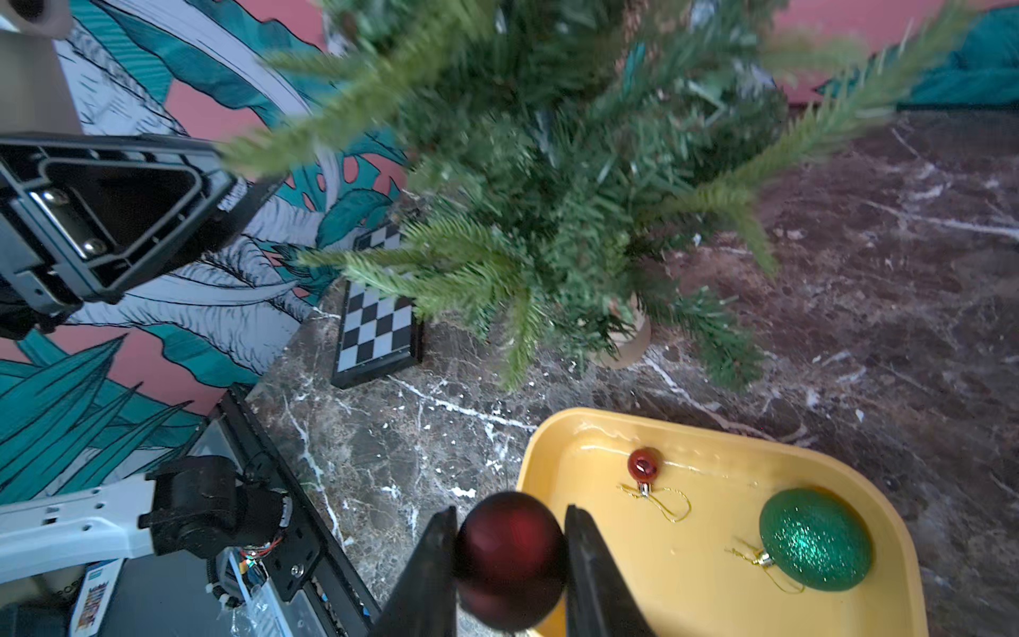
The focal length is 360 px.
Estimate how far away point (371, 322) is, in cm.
53.5
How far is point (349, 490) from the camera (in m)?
0.452
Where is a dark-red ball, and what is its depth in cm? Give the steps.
Location: (510, 557)
Endpoints: (456, 561), (566, 561)
Apparent span = 566 - 456 = 110 px
Real span: about 2.4 cm
Depth = focal length * real span / apparent span = 360 * 2.4 / 110 = 7.9 cm
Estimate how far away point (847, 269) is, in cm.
33.5
